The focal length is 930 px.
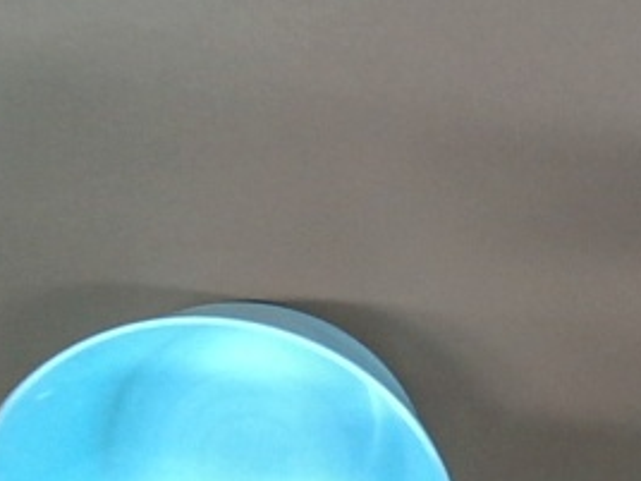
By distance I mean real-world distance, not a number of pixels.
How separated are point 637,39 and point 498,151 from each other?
0.148 ft

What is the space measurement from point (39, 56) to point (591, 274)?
154 mm

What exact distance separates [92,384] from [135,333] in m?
0.026

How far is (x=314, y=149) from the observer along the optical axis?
9.66 inches

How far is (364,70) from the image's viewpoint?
0.238 meters

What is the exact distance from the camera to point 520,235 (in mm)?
243

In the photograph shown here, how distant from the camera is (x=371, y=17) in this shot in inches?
9.23

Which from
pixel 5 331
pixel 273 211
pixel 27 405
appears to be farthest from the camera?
pixel 5 331

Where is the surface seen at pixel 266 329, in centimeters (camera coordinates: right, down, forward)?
(-1.2, 2.1, 21.8)

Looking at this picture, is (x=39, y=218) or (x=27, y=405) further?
(x=39, y=218)

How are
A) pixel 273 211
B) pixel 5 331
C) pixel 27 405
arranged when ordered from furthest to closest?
pixel 5 331 > pixel 273 211 > pixel 27 405

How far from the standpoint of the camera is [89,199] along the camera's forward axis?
258 mm

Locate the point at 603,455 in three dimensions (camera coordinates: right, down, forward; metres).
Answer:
(0.081, 0.062, 0.255)

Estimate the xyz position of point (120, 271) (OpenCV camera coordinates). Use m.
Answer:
(-0.053, 0.009, 0.262)

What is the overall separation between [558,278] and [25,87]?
0.484ft

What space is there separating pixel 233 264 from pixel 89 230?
0.128ft

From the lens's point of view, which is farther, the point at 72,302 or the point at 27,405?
the point at 72,302

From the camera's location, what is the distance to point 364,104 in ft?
0.789

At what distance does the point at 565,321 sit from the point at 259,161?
0.304 feet

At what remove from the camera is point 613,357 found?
24.8 centimetres

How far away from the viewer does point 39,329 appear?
0.270 m

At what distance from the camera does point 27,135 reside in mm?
256

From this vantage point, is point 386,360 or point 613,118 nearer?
point 613,118
